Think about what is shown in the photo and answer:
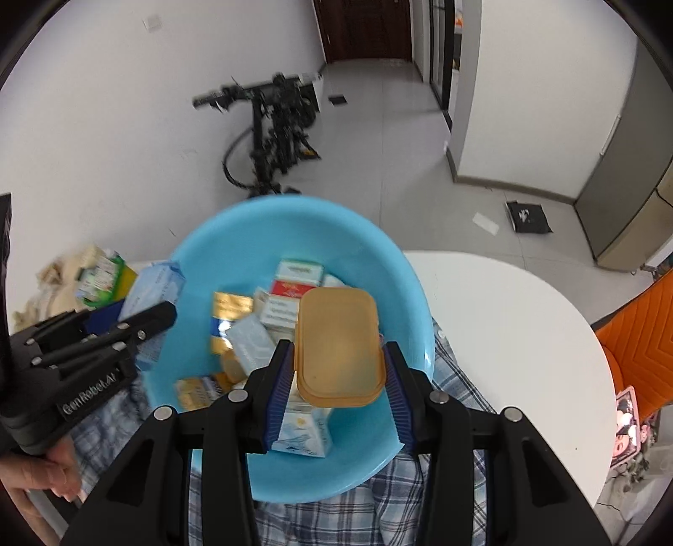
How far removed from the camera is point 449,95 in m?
1.66

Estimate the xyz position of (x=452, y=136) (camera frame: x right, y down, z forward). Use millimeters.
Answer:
(730, -902, 1300)

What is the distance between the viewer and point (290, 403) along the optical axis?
0.23m

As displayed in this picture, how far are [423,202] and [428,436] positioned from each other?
143.6 cm

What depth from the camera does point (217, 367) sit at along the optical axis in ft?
1.00

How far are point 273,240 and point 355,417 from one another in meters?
0.22

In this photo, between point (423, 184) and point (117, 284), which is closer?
point (117, 284)

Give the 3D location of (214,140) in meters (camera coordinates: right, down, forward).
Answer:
(-0.611, -0.719, 1.068)

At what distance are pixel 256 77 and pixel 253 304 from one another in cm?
176.3

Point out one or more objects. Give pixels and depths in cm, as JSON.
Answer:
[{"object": "stiff tan lidded box", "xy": [338, 343], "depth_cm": 11.6}]

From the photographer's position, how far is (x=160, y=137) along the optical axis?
724 mm

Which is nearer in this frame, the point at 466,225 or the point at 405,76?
the point at 466,225

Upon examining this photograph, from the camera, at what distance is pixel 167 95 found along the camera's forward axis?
2.210 ft

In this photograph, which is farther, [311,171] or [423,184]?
[311,171]

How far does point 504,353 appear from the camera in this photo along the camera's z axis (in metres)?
0.29

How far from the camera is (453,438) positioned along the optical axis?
0.180ft

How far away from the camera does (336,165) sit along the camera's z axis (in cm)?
156.7

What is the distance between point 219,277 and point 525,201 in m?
1.70
